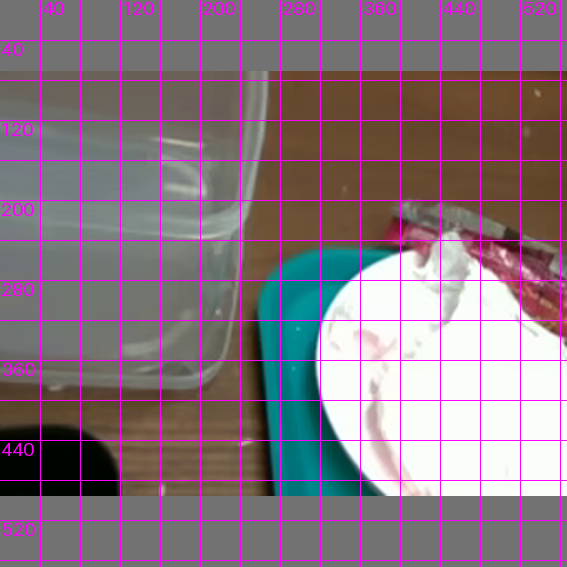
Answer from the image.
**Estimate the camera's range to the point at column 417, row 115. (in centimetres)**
53.8

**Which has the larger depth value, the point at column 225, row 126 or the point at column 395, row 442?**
point at column 225, row 126

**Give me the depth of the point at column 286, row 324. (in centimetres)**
37.1

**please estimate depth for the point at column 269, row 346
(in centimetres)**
34.3

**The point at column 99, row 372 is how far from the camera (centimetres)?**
32.9

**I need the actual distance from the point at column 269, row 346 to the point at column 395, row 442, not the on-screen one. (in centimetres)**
7.6

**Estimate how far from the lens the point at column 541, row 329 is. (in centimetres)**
34.9

